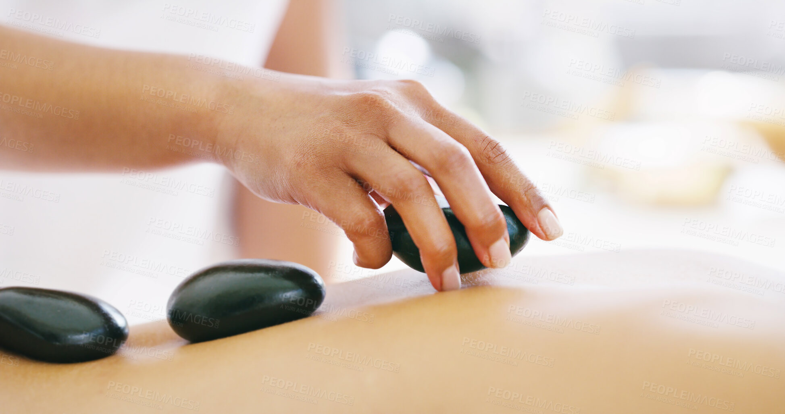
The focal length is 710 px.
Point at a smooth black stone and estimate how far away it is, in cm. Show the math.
Pixel: (243, 298)
Edges: (166, 313), (323, 283)
Size in the image = sqrt((323 - 166)^2 + (313 - 283)^2) = 160 px
Real size: about 7.2 cm
Depth = focal length * real size / size in the image = 710 * 7.2 / 160 = 31.9 cm
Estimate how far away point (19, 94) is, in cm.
41.7
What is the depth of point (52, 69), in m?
0.416
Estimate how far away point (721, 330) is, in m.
0.275
